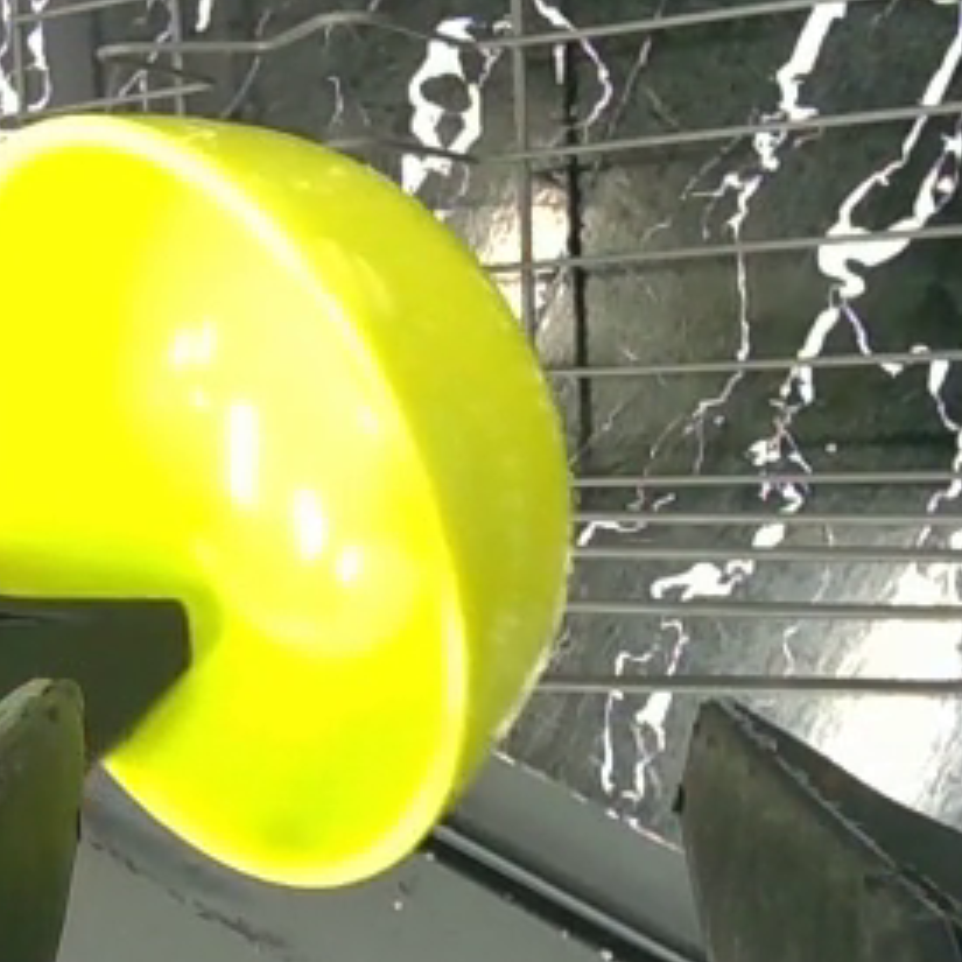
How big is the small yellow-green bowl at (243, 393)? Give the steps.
True size ≈ 9.9 cm
Opposite edges: (43, 123), (464, 779)
Size in the image = √((464 - 43)² + (779 - 123)²) = 779 px
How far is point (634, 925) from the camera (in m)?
0.423
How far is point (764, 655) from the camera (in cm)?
39.1
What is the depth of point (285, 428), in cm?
21.4
